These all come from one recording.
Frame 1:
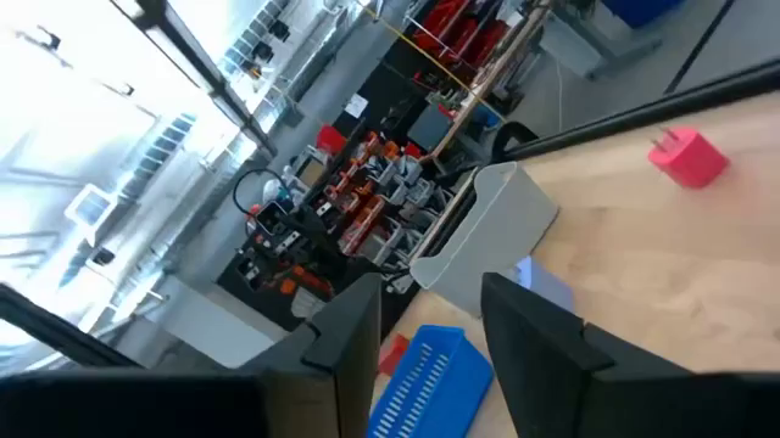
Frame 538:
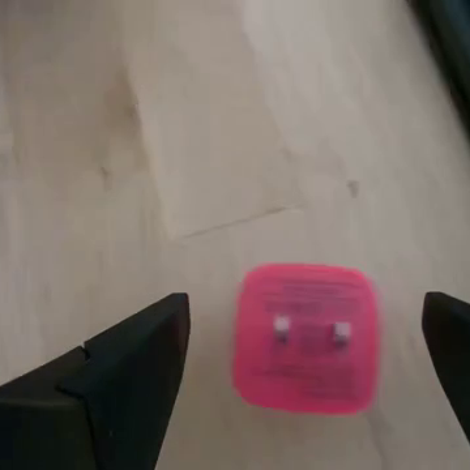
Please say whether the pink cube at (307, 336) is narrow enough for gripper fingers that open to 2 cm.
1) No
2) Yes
1) No
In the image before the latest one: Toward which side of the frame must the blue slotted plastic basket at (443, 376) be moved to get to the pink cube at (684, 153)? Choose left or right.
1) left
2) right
2) right
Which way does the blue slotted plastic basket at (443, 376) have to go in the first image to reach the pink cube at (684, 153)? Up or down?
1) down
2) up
2) up
